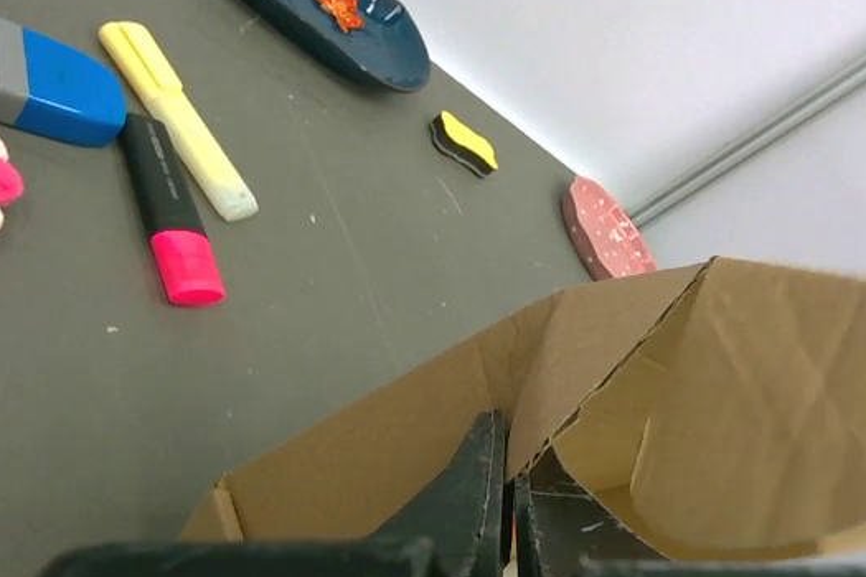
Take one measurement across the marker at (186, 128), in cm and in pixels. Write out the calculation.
Actual size ≈ 11.9 cm
Endpoints: (114, 22), (247, 217)
Size in pixels = √((247 - 114)² + (217 - 22)²) = 236 px
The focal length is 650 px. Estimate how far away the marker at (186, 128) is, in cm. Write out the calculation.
Distance from the camera = focal length · actual size / size in pixels = 650 · 11.9 / 236 = 32.8 cm
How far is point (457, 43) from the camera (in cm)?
69.0
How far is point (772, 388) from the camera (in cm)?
10.4
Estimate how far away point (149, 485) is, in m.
0.251
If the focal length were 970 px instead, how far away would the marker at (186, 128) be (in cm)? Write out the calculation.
Distance from the camera = focal length · actual size / size in pixels = 970 · 11.9 / 236 = 48.9 cm
